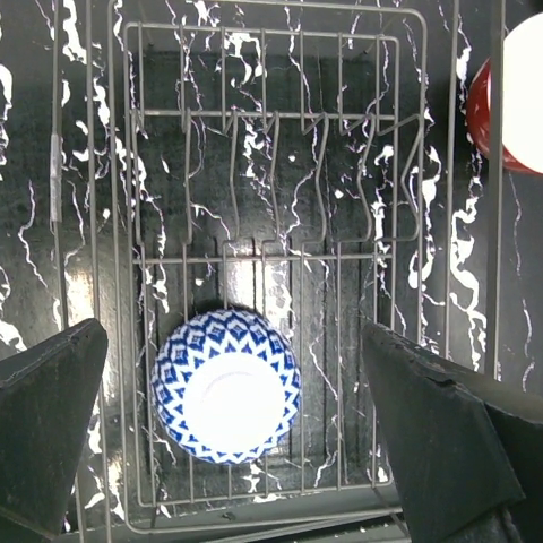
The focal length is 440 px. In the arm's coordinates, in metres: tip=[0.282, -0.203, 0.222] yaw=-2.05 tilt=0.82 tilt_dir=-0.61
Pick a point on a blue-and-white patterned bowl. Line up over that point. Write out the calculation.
Blue-and-white patterned bowl: pixel (225, 388)
Going straight down, the gripper lands at: (202, 285)
Error right in the picture ≈ 0.012 m
Error up in the picture ≈ -0.062 m
Picture right, in the arm's axes = (cos(yaw), sin(yaw)) = (cos(-2.05), sin(-2.05)) = (-0.461, -0.887)
Picture up, in the arm's axes = (-sin(yaw), cos(yaw)) = (0.887, -0.461)
Move = error right × picture right + error up × picture up = 0.012 × (-0.461, -0.887) + (-0.062) × (0.887, -0.461) = (-0.061, 0.018) m
Target = tip + move = (0.282, -0.203) + (-0.061, 0.018) = (0.221, -0.185) m
Distance to move = √((-0.061)² + 0.018²) = 0.064 m
Lined up to begin with (within 0.02 m)? 0.064 ≥ 0.02, so no
